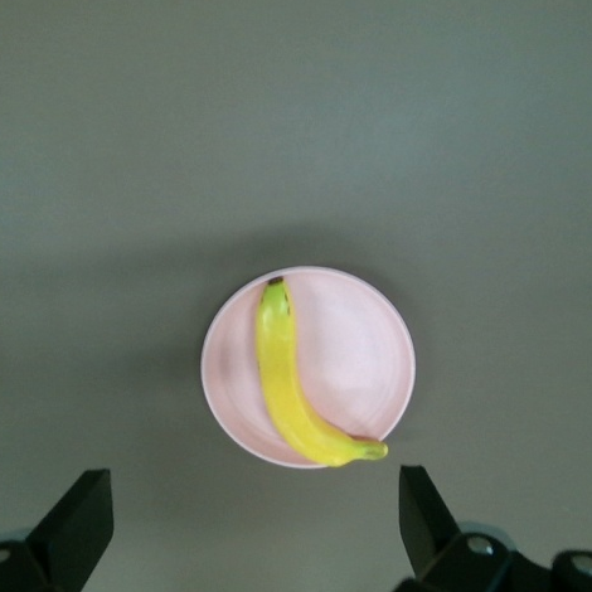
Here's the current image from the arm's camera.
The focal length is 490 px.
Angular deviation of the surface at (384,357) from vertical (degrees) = 74 degrees
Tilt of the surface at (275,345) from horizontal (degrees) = 5 degrees
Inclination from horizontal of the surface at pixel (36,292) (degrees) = 0 degrees
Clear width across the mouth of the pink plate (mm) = 187 mm
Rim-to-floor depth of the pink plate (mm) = 16 mm
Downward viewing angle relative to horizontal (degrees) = 77 degrees
